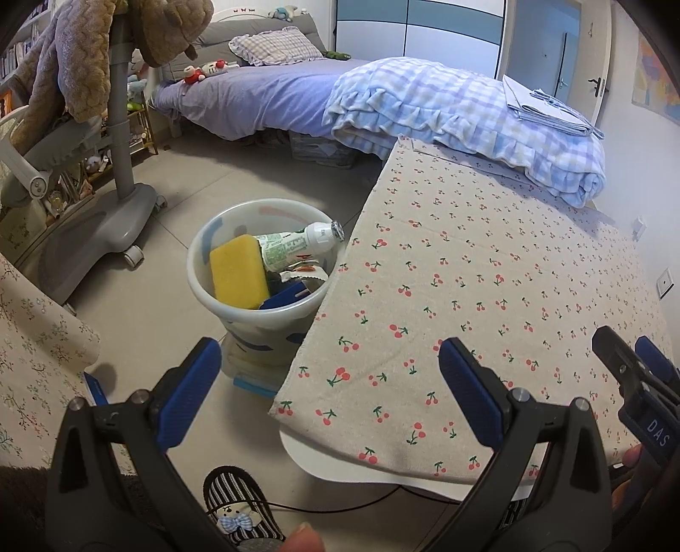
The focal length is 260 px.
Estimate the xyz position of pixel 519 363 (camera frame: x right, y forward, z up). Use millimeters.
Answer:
(183, 191, -93)

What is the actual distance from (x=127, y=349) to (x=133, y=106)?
133.9 centimetres

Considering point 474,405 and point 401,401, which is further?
point 401,401

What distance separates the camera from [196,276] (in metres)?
0.258

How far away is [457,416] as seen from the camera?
164 mm

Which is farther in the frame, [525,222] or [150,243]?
[150,243]

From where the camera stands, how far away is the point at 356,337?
8.43 inches

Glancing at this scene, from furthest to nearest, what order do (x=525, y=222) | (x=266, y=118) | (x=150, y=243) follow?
(x=266, y=118) > (x=150, y=243) > (x=525, y=222)

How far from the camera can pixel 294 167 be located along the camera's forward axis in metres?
1.030

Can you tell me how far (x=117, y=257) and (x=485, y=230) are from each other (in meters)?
1.007

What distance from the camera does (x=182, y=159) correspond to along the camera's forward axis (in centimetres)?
115.3

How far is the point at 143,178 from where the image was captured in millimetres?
1040

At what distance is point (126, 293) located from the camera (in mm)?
587

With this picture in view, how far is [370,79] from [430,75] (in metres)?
0.146

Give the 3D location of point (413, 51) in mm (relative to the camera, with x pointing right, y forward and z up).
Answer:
(781, 1712, 2002)

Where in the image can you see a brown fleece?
(64, 64)

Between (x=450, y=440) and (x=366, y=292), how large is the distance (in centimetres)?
15.5

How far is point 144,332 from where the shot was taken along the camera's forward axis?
518mm

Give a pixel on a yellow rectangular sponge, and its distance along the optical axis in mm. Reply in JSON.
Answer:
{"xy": [238, 272], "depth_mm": 275}
